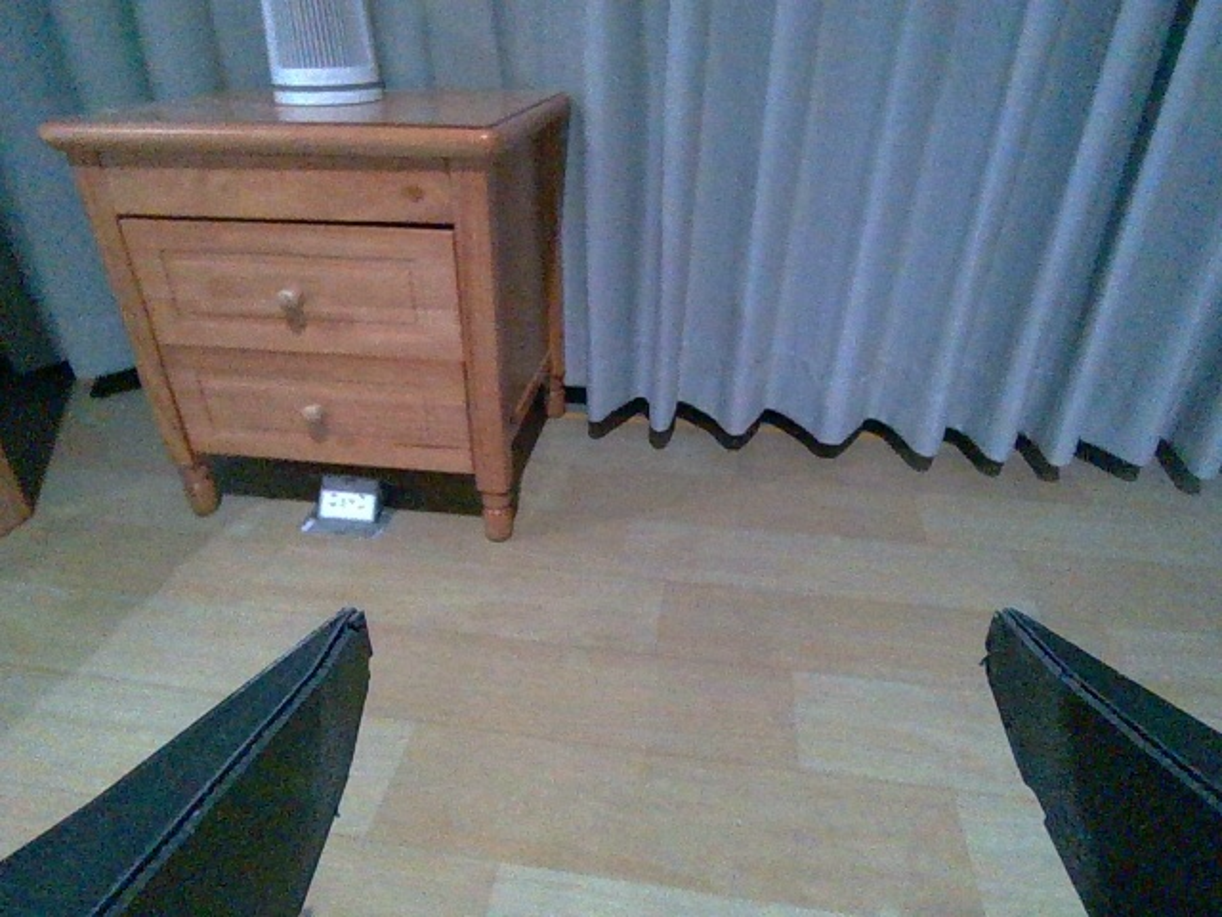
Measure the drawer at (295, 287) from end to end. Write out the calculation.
Actual size ~ 36.7 cm
Opposite edges: (137, 281), (458, 295)
Size in the image = sqrt((458 - 137)**2 + (295 - 281)**2) = 321 px
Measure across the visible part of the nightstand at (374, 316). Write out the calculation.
Actual size ~ 54.6 cm
Opposite edges: (125, 316), (560, 316)
Size in the image = 560 - 125 = 435 px
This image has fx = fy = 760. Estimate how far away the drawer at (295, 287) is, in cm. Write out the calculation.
Distance from the camera = focal length * actual size / size in the image = 760 * 36.7 / 321 = 86.9 cm
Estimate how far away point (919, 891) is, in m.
0.607
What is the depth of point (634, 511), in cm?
107.1
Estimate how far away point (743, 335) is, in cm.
104.6
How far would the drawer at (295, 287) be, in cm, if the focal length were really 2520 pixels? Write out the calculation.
Distance from the camera = focal length * actual size / size in the image = 2520 * 36.7 / 321 = 288.1 cm
